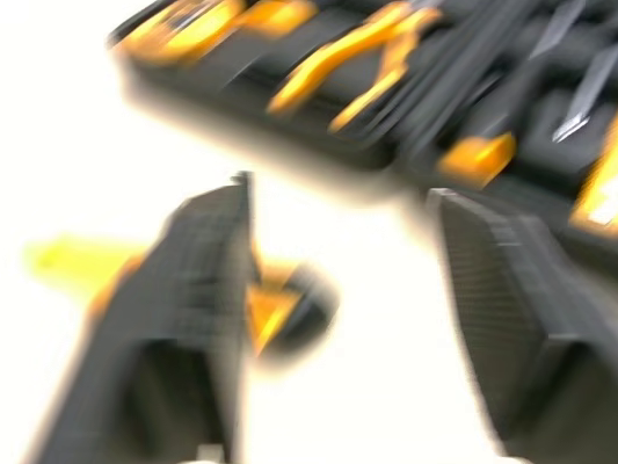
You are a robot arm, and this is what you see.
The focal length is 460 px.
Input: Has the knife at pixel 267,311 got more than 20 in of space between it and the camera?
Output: Nope.
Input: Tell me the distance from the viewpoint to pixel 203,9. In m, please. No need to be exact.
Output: Around 0.30 m.
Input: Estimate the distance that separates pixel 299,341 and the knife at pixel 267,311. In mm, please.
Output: Around 19 mm.
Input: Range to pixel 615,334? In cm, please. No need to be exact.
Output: Around 6 cm.
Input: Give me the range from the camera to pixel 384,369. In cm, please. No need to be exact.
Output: Around 17 cm.
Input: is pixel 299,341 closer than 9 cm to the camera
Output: Nope.
